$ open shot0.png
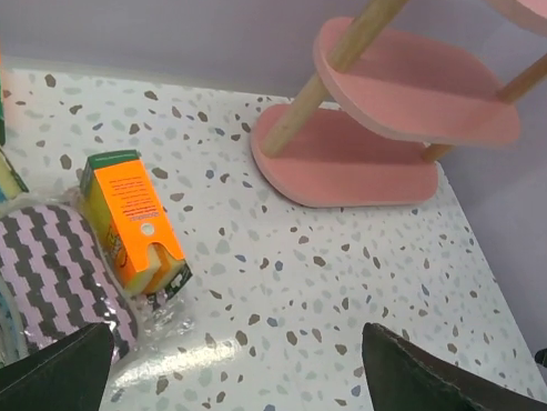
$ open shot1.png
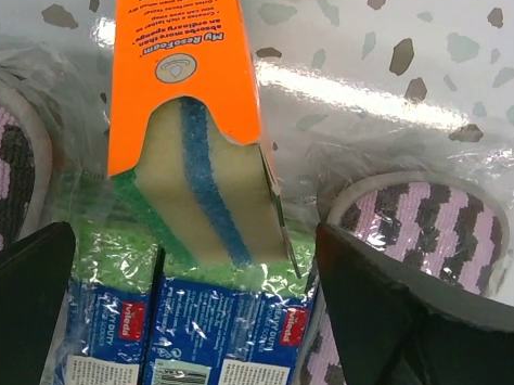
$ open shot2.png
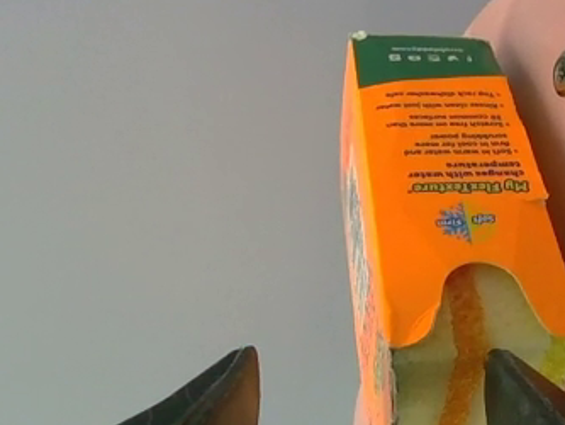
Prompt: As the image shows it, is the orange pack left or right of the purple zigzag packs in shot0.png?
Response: right

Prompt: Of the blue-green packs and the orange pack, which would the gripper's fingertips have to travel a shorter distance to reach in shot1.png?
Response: the orange pack

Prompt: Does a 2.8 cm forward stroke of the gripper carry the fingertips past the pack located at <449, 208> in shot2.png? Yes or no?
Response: no

